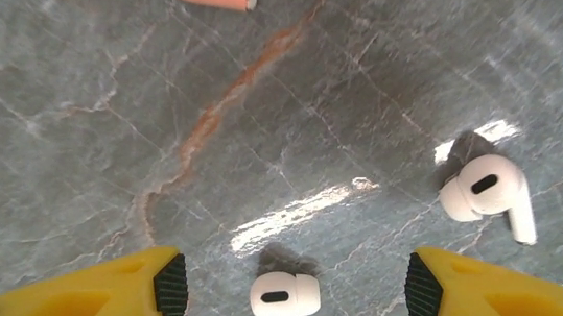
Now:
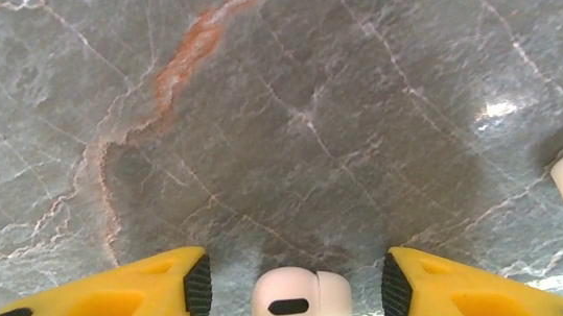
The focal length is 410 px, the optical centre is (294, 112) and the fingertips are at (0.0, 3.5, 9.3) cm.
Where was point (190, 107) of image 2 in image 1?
[202, 166]
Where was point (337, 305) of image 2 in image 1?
[310, 296]
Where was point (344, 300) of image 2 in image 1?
[314, 293]
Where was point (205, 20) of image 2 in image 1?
[209, 111]
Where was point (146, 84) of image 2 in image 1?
[174, 153]
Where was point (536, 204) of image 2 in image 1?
[438, 217]
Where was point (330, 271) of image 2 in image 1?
[305, 274]
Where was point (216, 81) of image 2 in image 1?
[219, 149]
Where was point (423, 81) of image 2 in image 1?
[350, 141]
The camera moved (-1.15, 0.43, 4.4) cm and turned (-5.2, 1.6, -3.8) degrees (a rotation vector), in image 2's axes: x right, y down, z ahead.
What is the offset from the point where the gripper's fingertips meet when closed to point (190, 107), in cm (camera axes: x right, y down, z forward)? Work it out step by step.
Same point in image 1: (202, 166)
Lens distortion: small
Without the rotation = (202, 166) rotated by (5.2, -1.6, 3.8) degrees = (188, 122)
Shift in y = 122 - 107 = 15 px
Pixels from centre = 122 - 112 = 10 px
Depth = (focal length * move down - pixels from centre * move ahead) / shift = (410 * 0.43 - 10 * 4.4) / 15 = (176.3 - 44) / 15 = 132.3 / 15 = 8.8 cm
Right of the camera = (x - centre x) * depth / focal length = (190 - 294) * 8.8 / 410 = -2.2 cm
Down from the camera = (y - centre y) * depth / focal length = (107 - 112) * 8.8 / 410 = -0.1 cm
Offset = (right, down, depth) - fingertips = (-2.2, -0.1, 8.8) - (0.0, 3.5, 9.3) = (-2.2, -3.6, -0.5) cm
Between the fingers? no
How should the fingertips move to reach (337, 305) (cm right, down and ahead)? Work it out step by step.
Same point in image 1: (310, 296)
Lens distortion: small
Without the rotation = (310, 296) rotated by (5.2, -1.6, 3.8) degrees = (288, 253)
Shift in y = 253 - 305 = -52 px
Pixels from centre = 253 - 112 = 141 px
Depth = (focal length * move down - pixels from centre * move ahead) / shift = (410 * 0.43 - 141 * 4.4) / (-52) = (176.3 - 620.4) / (-52) = -444.1 / (-52) = 8.5 cm
Right of the camera = (x - centre x) * depth / focal length = (337 - 294) * 8.5 / 410 = 0.9 cm
Down from the camera = (y - centre y) * depth / focal length = (305 - 112) * 8.5 / 410 = 4.0 cm
Offset = (right, down, depth) - fingertips = (0.9, 4.0, 8.5) - (0.0, 3.5, 9.3) = (0.9, 0.5, -0.8) cm
Between the fingers? yes
